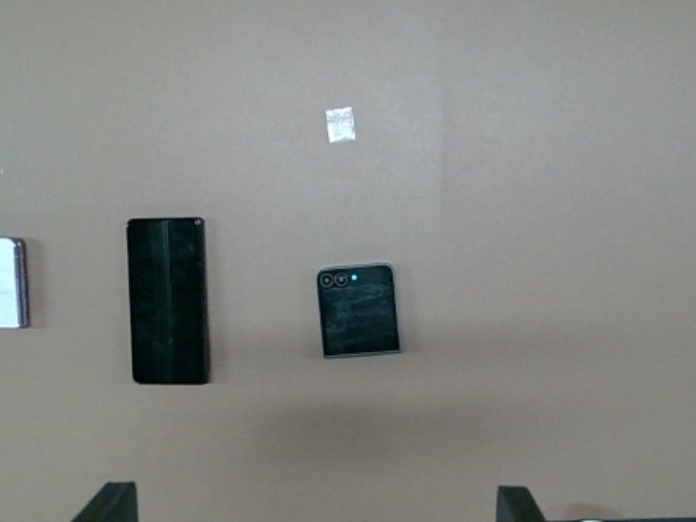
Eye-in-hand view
- Using pixel coordinates with the origin at the top-left corner, does the small black phone at x=357, y=302 have a smaller x value than the long slim black phone at x=168, y=310?
= no
- In a mirror-image copy of the picture, is the long slim black phone at x=168, y=310 farther left than the small black phone at x=357, y=302?
= no
